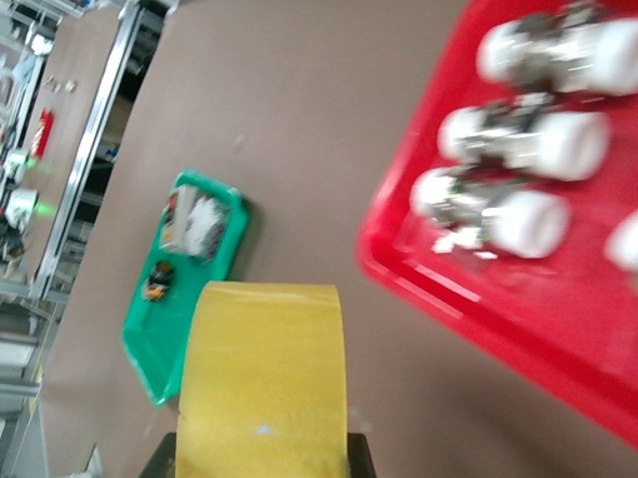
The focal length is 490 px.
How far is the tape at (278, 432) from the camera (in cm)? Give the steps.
Actual size ≈ 4.9 cm
Edges: (178, 432), (345, 432)
Size in the image = 345 − 178 = 167 px
Depth = focal length × actual size / size in the image = 490 × 4.9 / 167 = 14.4 cm
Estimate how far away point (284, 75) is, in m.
0.69
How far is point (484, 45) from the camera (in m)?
0.36
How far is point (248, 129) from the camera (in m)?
0.74
